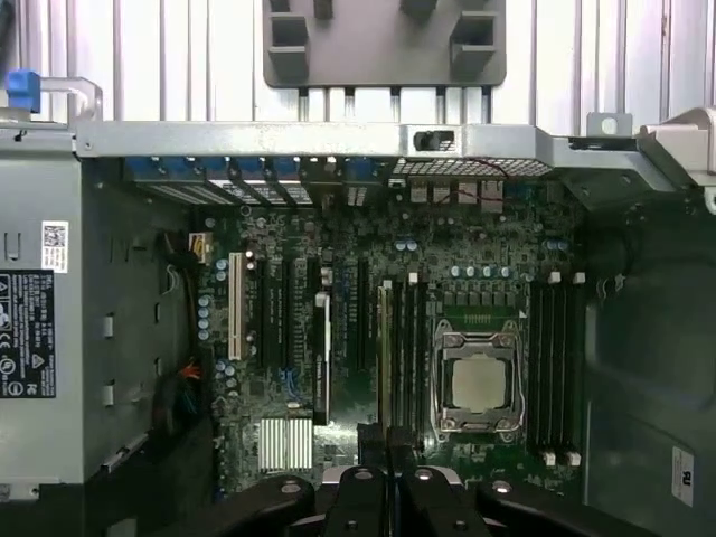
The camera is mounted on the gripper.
In terms of distance to the camera, between pixel (577, 505) and the processor at (478, 380) the larger belongs to the processor at (478, 380).
Straight-line distance, pixel (577, 505) to the processor at (478, 380): 26.7 centimeters.
Depth comparison of pixel (58, 472) and pixel (411, 86): the farther is pixel (411, 86).
Along the optical axis, pixel (389, 216) is offset behind pixel (137, 289) by 8.9 centimeters.
Looking at the ram at (385, 359) and pixel (33, 272), the one further back is the ram at (385, 359).
The depth of pixel (318, 477) is 36.7 centimeters.
